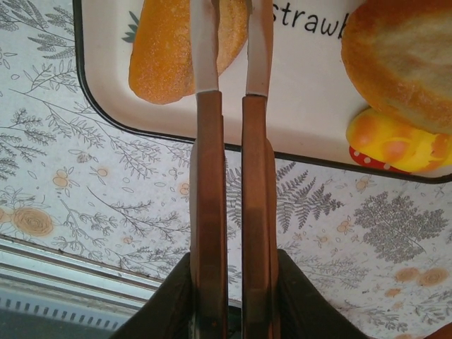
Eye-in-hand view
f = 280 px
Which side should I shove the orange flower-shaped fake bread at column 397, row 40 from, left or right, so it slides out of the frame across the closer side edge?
Left.
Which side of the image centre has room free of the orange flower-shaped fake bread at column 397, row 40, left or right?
Left.
